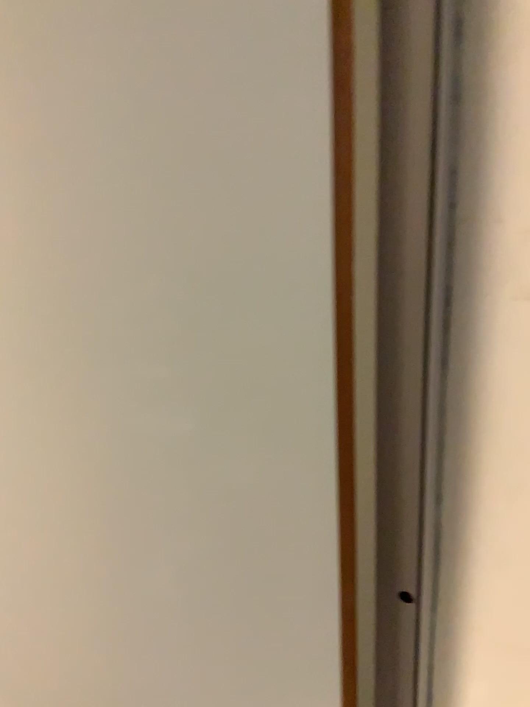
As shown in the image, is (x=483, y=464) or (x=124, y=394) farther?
(x=483, y=464)

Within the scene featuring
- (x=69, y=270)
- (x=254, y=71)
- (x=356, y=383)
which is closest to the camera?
(x=254, y=71)

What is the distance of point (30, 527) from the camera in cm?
50

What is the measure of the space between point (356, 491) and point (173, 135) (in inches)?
25.6

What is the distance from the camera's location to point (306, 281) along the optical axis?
1.47 ft

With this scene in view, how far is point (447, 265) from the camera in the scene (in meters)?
0.48

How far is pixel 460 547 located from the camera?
0.57 metres

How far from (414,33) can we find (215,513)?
0.42m

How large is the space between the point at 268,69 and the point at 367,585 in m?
0.79

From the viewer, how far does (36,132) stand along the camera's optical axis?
407mm

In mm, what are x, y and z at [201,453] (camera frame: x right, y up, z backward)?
(-52, -89, -487)

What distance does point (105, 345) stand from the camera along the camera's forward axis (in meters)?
0.46

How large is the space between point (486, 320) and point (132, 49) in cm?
34

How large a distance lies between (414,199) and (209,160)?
196 mm

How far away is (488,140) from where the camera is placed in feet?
1.50

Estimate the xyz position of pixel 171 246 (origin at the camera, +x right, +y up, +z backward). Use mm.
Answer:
(-68, 74, -433)

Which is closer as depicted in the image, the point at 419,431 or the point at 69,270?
the point at 69,270

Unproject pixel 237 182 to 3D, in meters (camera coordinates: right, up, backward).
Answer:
(-0.02, 0.12, -0.42)

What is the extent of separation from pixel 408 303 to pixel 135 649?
42 cm

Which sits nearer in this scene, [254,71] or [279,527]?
[254,71]

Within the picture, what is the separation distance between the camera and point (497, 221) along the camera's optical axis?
47cm

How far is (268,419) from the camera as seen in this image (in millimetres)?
481

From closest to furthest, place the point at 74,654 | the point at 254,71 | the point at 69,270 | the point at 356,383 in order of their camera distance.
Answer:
the point at 254,71 → the point at 69,270 → the point at 74,654 → the point at 356,383
